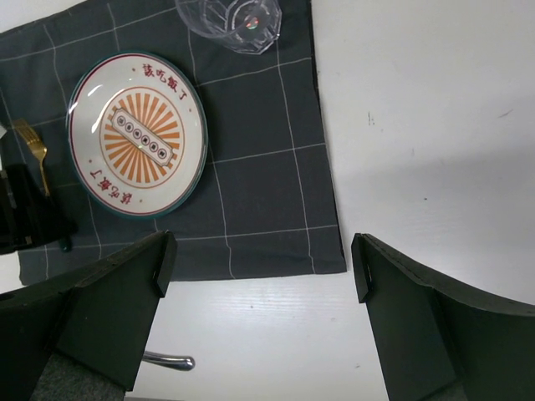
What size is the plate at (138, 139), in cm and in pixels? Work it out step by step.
Real size ≈ 19.6 cm
Edge pixels: (128, 53), (146, 216)
Apparent size = √((146 − 128)² + (216 − 53)²) = 164 px
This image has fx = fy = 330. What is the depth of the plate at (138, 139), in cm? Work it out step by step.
Depth = focal length × real size ÷ apparent size = 330 × 19.6 ÷ 164 = 39.4 cm
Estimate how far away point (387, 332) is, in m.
0.109
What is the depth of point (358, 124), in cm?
34.1
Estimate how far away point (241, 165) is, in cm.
38.0
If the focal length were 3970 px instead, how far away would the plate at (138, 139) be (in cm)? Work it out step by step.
Depth = focal length × real size ÷ apparent size = 3970 × 19.6 ÷ 164 = 474.5 cm
